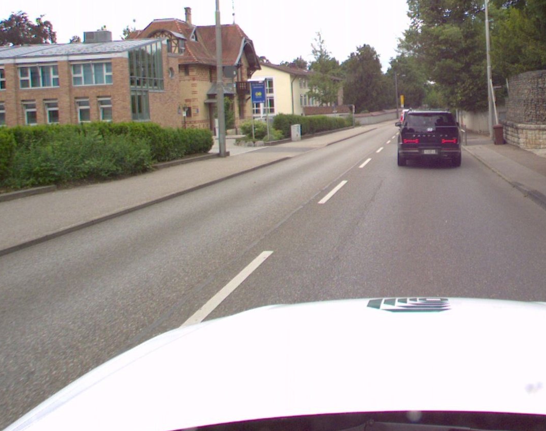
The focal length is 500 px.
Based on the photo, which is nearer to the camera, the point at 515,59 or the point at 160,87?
the point at 515,59

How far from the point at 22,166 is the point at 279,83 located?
6515 cm

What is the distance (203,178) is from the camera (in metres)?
14.4

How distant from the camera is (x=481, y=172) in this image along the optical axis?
12.3 meters

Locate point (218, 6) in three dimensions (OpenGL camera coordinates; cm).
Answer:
(-225, 854, -2062)

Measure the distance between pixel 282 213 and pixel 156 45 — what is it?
33680mm

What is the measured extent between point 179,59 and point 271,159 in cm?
2710

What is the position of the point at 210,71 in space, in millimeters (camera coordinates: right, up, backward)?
(-5620, 13185, -47287)

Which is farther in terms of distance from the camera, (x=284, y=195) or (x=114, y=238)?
(x=284, y=195)

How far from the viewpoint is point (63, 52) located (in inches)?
1434

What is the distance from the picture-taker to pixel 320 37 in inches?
2973

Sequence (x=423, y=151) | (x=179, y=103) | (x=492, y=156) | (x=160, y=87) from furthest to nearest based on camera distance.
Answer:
(x=179, y=103), (x=160, y=87), (x=492, y=156), (x=423, y=151)

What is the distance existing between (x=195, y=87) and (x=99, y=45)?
26.6ft

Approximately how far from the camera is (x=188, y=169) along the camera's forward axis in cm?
1721

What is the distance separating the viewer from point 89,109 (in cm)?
3565

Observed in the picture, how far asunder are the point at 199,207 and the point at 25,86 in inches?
1265

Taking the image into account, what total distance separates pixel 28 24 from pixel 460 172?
80.2 meters

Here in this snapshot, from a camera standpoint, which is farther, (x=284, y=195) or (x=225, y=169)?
(x=225, y=169)

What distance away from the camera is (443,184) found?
1053 centimetres

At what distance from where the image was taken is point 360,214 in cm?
764

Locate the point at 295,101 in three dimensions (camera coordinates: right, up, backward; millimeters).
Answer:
(3440, 17002, -76392)

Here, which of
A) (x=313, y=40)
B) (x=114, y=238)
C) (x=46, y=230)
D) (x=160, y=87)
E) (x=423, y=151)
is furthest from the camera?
(x=313, y=40)

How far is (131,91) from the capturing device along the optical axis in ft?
118
